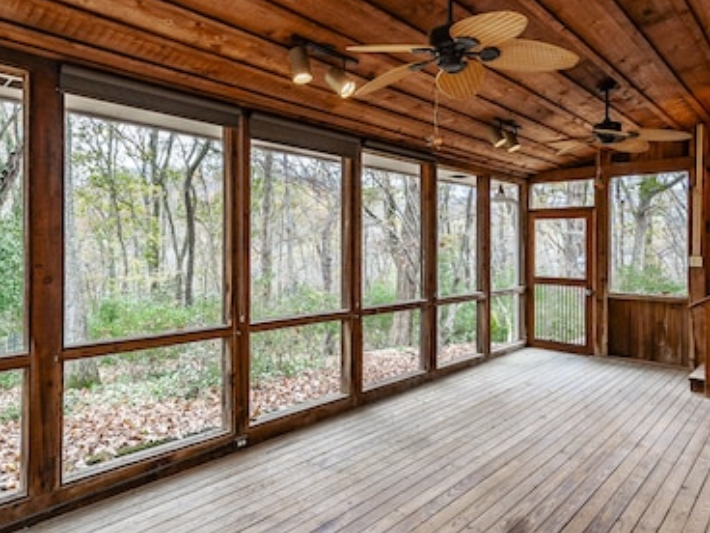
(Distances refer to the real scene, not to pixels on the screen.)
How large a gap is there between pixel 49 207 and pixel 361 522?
2.56 metres

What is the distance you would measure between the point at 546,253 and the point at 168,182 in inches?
221

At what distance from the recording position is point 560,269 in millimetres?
7938

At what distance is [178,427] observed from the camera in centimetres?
487

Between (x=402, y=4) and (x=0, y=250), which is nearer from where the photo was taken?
(x=402, y=4)

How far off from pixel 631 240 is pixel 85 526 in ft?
23.7

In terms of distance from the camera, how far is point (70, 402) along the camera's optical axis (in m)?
4.61

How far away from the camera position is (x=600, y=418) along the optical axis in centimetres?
484

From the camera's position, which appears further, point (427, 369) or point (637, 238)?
point (637, 238)

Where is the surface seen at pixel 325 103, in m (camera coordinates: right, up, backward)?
(-0.26, 1.35, -4.11)

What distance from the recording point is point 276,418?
4280mm

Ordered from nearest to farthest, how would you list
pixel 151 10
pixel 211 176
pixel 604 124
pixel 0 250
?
pixel 151 10 < pixel 0 250 < pixel 604 124 < pixel 211 176

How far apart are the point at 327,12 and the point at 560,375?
5.23 metres

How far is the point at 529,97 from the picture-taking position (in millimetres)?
4601

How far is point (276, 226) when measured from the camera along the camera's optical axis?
656 centimetres

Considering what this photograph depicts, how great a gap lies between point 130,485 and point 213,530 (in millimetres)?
804

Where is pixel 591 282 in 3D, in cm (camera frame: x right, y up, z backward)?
(332, -21, -756)

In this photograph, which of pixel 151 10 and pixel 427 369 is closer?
pixel 151 10

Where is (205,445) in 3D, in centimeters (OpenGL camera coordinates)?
(-112, -130, -371)

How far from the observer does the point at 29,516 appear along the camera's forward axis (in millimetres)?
2812

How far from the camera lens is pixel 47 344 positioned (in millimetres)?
2890

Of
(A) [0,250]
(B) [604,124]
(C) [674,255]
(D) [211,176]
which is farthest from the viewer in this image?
(C) [674,255]

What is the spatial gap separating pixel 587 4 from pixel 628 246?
16.6 ft
